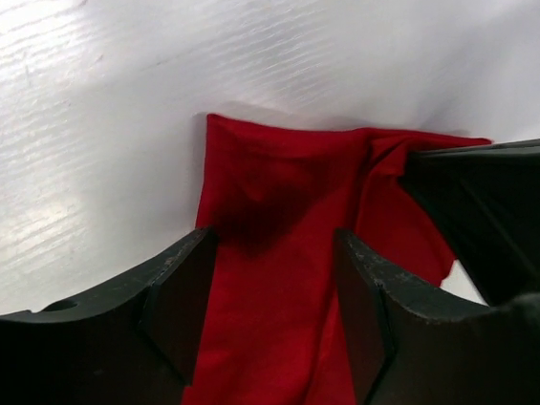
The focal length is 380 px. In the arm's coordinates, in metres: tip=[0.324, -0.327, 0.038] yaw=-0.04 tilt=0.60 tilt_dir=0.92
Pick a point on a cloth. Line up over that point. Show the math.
Cloth: at (281, 187)
Where the gripper would land: (257, 212)
Gap right in the image ≈ 0.012 m
Gap up in the image ≈ 0.010 m
Image right, in the arm's axes = (cos(yaw), sin(yaw)) = (cos(-0.04), sin(-0.04)) = (0.999, -0.040)
Image up, in the arm's axes = (-sin(yaw), cos(yaw)) = (0.040, 0.999)
Move = gap right × image right + gap up × image up = 0.012 × (0.999, -0.040) + 0.010 × (0.040, 0.999) = (0.012, 0.010) m
Goal = tip + move = (0.324, -0.327) + (0.012, 0.010) = (0.336, -0.317) m
Distance to move = √(0.012² + 0.010²) = 0.016 m
Already lined up (within 0.02 m)? 0.016 < 0.02, so yes
